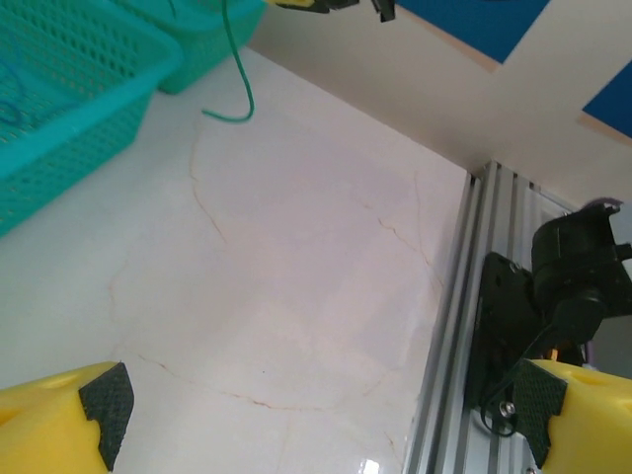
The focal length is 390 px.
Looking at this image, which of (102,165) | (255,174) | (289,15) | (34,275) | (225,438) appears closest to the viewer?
(225,438)

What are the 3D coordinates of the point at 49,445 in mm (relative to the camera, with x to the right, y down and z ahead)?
(-47, 37, 68)

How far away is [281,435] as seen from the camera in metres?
0.28

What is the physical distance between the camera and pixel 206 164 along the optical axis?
0.41m

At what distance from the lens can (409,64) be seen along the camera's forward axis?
0.57 meters

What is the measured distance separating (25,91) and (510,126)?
23.90 inches

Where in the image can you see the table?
(370, 464)

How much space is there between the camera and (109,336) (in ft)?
0.91

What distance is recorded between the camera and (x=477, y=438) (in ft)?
1.07

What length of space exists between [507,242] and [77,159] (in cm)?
48.0

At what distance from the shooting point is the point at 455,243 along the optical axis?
1.537ft

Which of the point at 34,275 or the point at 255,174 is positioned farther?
the point at 255,174

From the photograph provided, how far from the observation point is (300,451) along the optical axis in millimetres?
274

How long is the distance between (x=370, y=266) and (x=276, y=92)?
11.07 inches

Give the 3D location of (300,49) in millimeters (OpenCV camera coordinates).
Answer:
(-25, -299, 619)

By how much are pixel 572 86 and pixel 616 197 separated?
19.5 cm

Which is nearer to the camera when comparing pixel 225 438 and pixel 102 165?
pixel 225 438

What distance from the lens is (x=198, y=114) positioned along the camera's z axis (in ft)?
1.47
